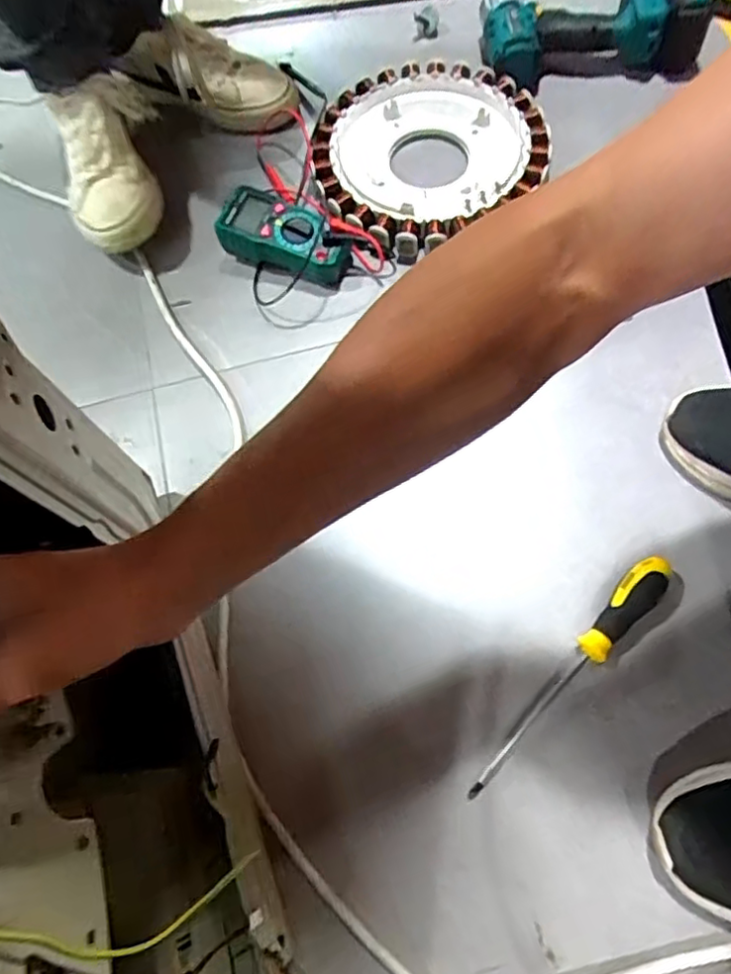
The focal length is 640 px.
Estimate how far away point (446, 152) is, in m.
0.732
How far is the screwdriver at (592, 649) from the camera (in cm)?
52.5
